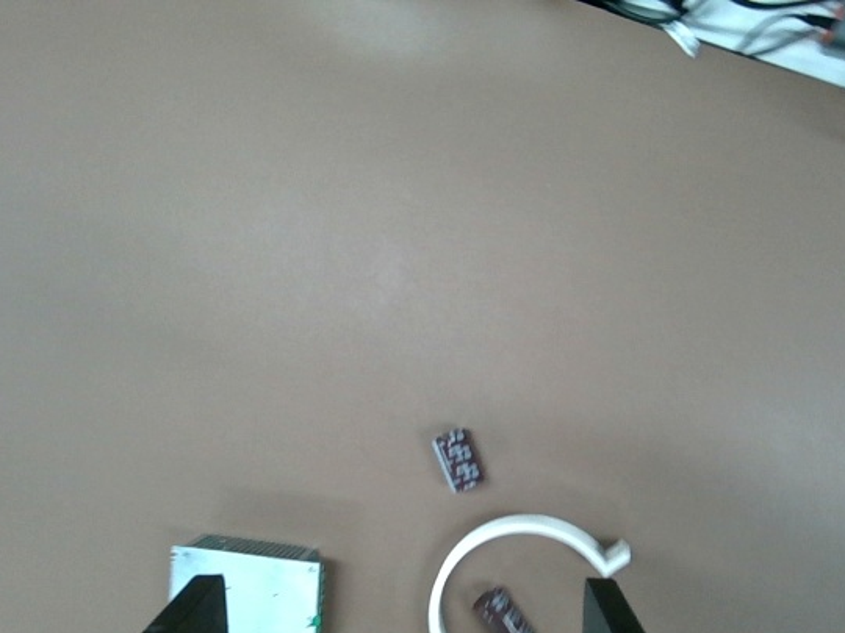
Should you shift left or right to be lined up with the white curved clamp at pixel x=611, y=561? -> right
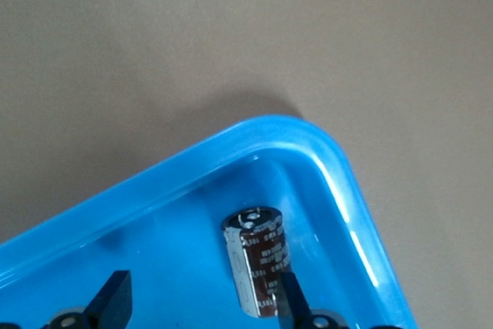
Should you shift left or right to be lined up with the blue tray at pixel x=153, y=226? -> left
